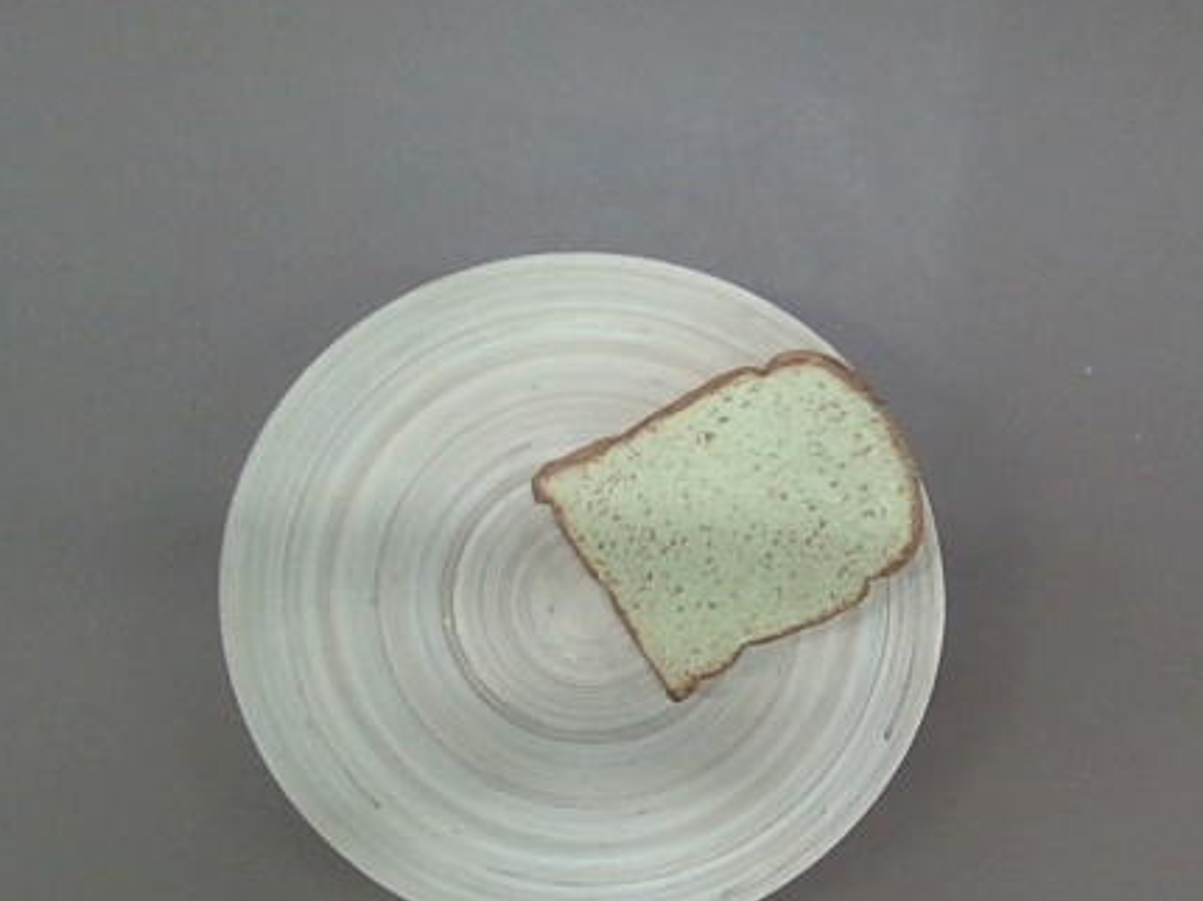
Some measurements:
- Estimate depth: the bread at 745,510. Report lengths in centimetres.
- 44.8 centimetres.
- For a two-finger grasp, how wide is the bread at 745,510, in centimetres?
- 14.1 centimetres.
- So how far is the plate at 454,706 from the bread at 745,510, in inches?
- 6.3 inches.
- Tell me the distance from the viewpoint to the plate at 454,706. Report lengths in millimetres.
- 485 millimetres.
